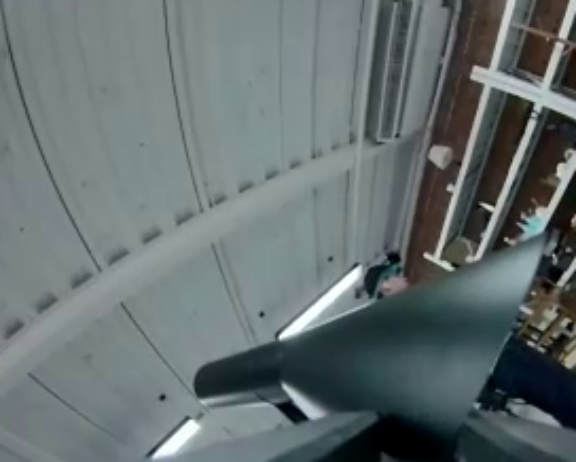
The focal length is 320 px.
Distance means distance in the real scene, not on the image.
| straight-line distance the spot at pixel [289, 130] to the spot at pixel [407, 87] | 1.14 metres |
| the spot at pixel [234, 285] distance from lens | 2.76 metres |
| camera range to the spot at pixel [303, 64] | 2.18 metres |
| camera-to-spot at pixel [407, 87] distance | 2.57 metres |
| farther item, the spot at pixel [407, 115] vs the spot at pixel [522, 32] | the spot at pixel [407, 115] |
